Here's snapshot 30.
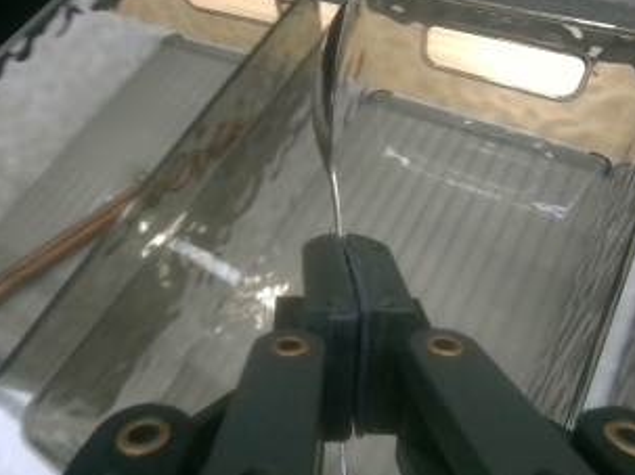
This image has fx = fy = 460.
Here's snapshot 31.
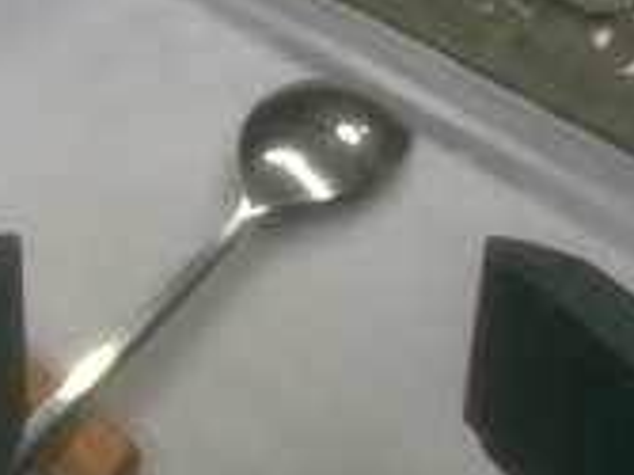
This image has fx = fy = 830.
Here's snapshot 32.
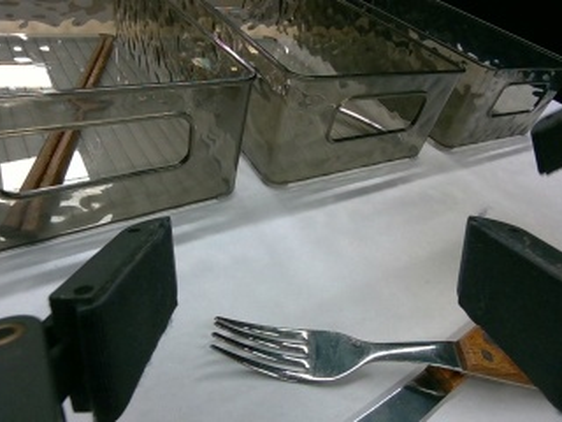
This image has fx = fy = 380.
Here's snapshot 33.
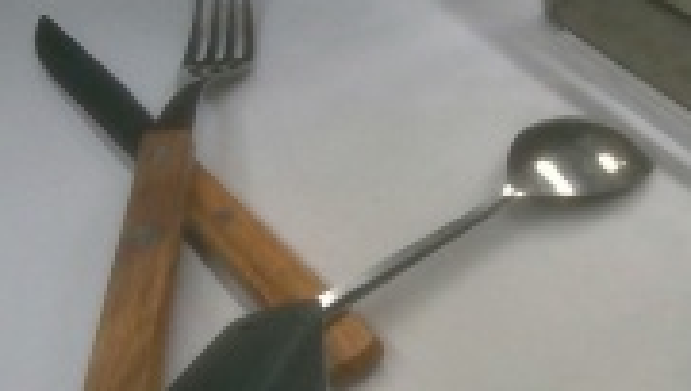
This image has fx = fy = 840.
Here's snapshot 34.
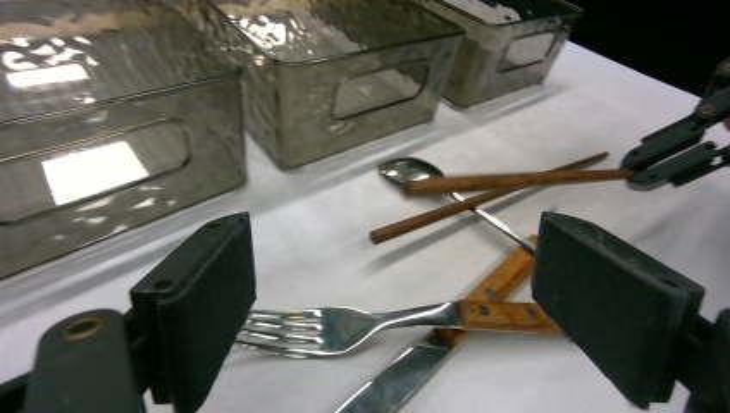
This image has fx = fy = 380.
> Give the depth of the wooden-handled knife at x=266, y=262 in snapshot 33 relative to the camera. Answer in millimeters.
Roughly 217 millimetres from the viewpoint.
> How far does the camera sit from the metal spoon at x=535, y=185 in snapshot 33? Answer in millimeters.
Maybe 233 millimetres.
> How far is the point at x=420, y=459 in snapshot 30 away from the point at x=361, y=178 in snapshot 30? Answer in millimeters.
Close to 216 millimetres.
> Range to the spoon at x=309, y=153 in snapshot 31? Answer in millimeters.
The camera is 199 millimetres from the spoon at x=309, y=153 in snapshot 31.
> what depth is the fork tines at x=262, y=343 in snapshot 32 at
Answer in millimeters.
About 164 millimetres.
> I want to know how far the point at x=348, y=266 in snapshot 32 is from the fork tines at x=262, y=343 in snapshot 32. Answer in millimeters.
Around 70 millimetres, point to point.
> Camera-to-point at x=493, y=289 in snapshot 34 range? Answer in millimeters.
195 millimetres.
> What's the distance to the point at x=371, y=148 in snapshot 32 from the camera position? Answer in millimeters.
The camera is 272 millimetres from the point at x=371, y=148 in snapshot 32.
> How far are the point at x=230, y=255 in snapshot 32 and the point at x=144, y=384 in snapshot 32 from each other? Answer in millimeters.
The distance is about 74 millimetres.
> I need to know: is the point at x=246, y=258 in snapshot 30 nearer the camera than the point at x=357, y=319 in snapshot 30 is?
no
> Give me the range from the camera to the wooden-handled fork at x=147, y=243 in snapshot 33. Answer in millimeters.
It's about 218 millimetres away.
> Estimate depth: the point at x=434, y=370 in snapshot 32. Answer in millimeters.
It's 167 millimetres away.
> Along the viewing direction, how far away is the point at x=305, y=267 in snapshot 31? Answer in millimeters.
The point at x=305, y=267 in snapshot 31 sits about 186 millimetres away.
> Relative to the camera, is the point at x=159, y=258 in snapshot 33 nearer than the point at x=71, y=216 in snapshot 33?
yes
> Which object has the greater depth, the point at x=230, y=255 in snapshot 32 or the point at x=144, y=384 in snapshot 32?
The point at x=230, y=255 in snapshot 32.
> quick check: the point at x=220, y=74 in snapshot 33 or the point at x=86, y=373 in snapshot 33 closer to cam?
Closer: the point at x=86, y=373 in snapshot 33
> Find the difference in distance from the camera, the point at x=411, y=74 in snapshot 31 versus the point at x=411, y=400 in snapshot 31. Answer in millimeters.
By about 52 millimetres.
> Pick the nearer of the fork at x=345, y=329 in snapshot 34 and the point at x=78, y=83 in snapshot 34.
I'd say the fork at x=345, y=329 in snapshot 34.
